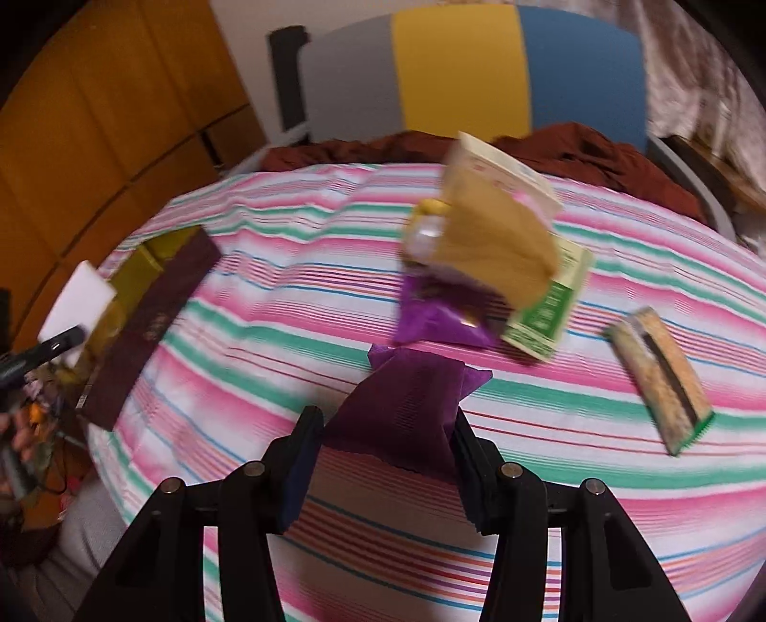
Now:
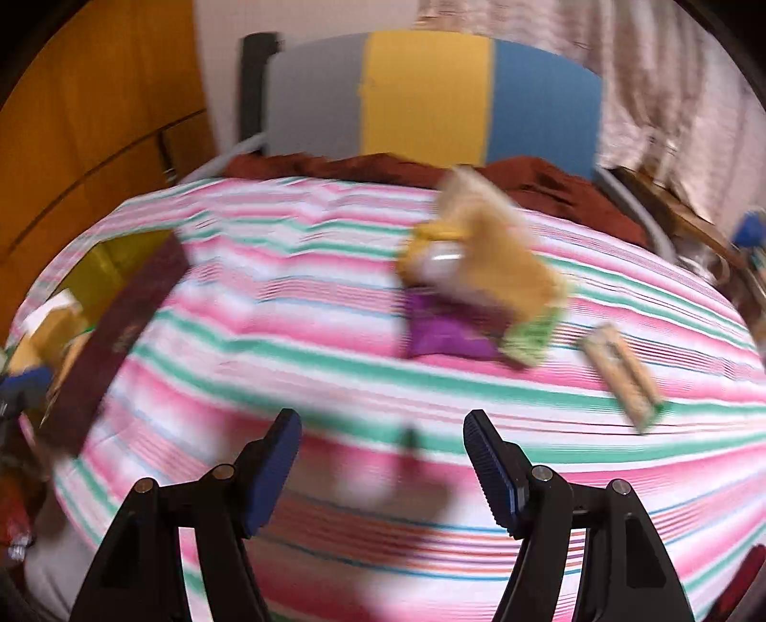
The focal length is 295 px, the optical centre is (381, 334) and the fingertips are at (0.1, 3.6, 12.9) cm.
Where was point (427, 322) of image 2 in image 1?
[416, 307]
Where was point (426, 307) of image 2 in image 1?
[415, 290]
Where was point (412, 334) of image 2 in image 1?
[400, 320]
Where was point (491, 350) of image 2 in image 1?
[492, 339]
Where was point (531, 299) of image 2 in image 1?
[528, 281]
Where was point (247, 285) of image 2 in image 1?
[264, 274]
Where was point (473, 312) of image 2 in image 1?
[479, 294]
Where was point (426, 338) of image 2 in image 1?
[413, 324]
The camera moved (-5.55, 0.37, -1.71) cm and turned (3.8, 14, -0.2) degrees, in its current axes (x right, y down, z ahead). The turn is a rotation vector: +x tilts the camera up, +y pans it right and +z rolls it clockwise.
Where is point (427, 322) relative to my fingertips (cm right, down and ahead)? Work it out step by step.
Match in image 1: (416, 307)
Lens distortion: small
Without the rotation = (416, 307) rotated by (-3.8, -14, 0.2) degrees = (344, 327)
Disparity in x = 344 - 427 = -83 px
Pixels from centre = 344 - 381 = -37 px
Depth = (focal length * move right - pixels from centre * move ahead) / disparity = (295 * (-5.55) - (-37) * (-1.71)) / (-83) = (-1637.25 - 63.27) / (-83) = -1700.52 / (-83) = 20.5 cm
Right of the camera = (x - centre x) * depth / focal length = (427 - 381) * 20.5 / 295 = 3.2 cm
Down from the camera = (y - centre y) * depth / focal length = (322 - 334) * 20.5 / 295 = -0.8 cm
Offset = (right, down, depth) - fingertips = (3.2, -0.8, 20.5) - (0.1, 3.6, 12.9) = (3.1, -4.4, 7.6) cm
Between the fingers? no
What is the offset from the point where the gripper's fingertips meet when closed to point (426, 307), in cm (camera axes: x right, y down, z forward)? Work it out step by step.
Match in image 1: (415, 290)
Lens distortion: small
Without the rotation = (415, 290) rotated by (-3.8, -14, 0.2) degrees = (343, 310)
Disparity in x = 343 - 426 = -83 px
Pixels from centre = 343 - 381 = -38 px
Depth = (focal length * move right - pixels from centre * move ahead) / disparity = (295 * (-5.55) - (-38) * (-1.71)) / (-83) = (-1637.25 - 64.98) / (-83) = -1702.23 / (-83) = 20.5 cm
Right of the camera = (x - centre x) * depth / focal length = (426 - 381) * 20.5 / 295 = 3.1 cm
Down from the camera = (y - centre y) * depth / focal length = (307 - 334) * 20.5 / 295 = -1.9 cm
Offset = (right, down, depth) - fingertips = (3.1, -1.9, 20.5) - (0.1, 3.6, 12.9) = (3.0, -5.5, 7.6) cm
Between the fingers? no
